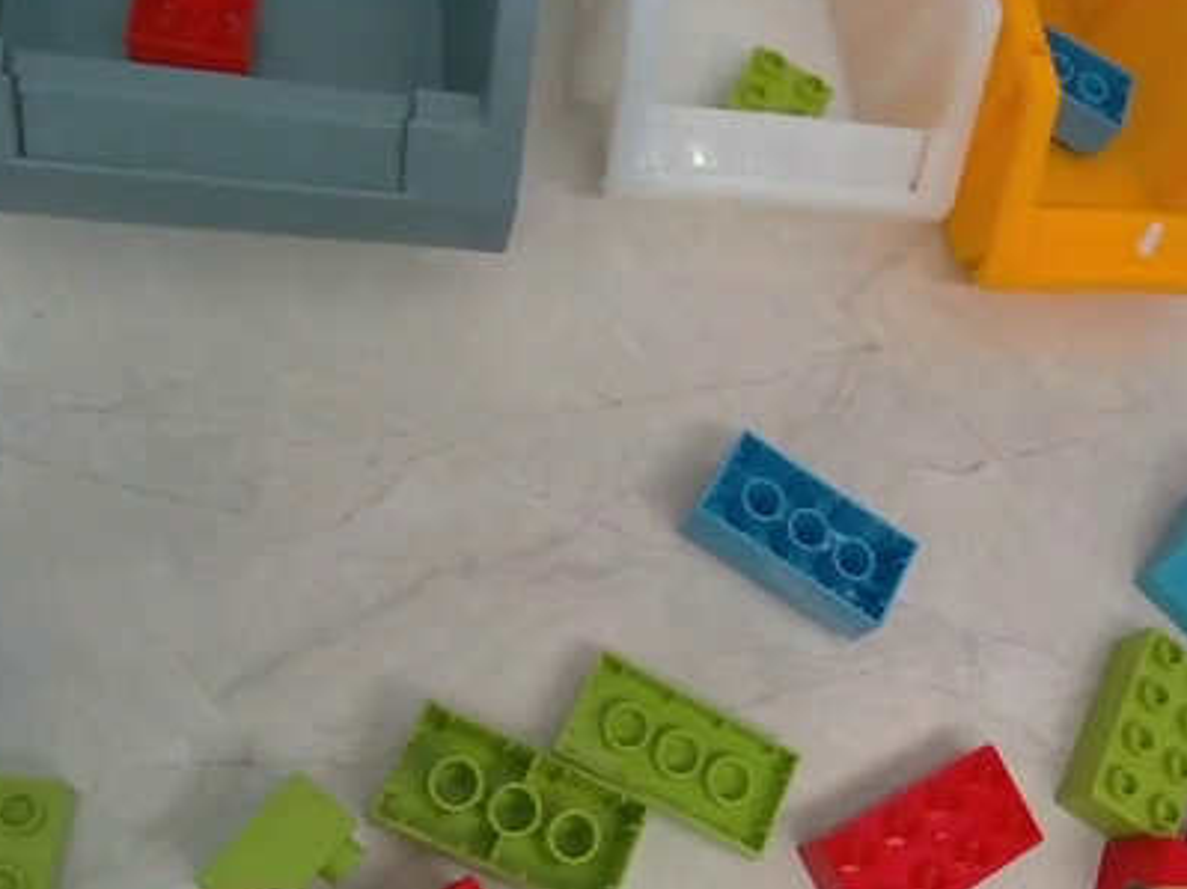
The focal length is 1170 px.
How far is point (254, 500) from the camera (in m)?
0.316
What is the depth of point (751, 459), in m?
0.351
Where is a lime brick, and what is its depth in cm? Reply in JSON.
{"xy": [679, 753], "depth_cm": 32.1}
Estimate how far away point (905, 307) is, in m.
0.411
